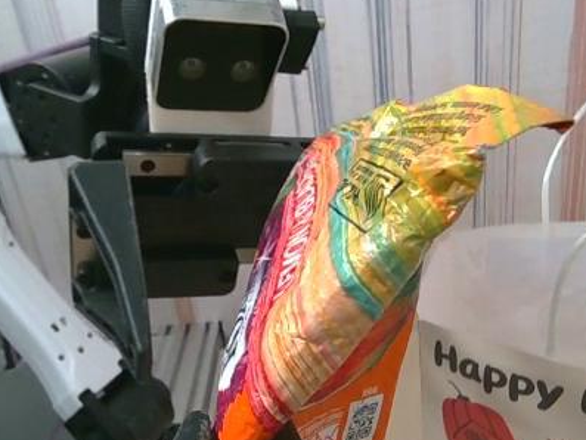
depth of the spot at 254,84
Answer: 21.4 cm.
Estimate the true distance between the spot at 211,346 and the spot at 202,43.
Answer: 64.9 cm.
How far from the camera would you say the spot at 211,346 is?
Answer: 79.1 cm.
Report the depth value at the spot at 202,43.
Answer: 19.1 cm.
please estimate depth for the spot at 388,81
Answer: 71.0 cm.
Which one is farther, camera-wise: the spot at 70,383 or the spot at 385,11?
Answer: The spot at 385,11.
